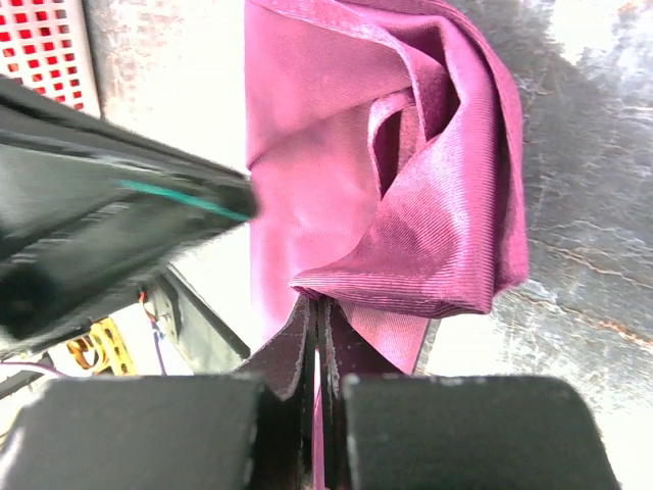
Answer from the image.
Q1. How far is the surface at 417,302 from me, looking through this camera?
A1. 9.7cm

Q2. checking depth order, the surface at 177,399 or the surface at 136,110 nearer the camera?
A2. the surface at 177,399

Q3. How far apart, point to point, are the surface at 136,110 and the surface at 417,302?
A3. 29.5cm

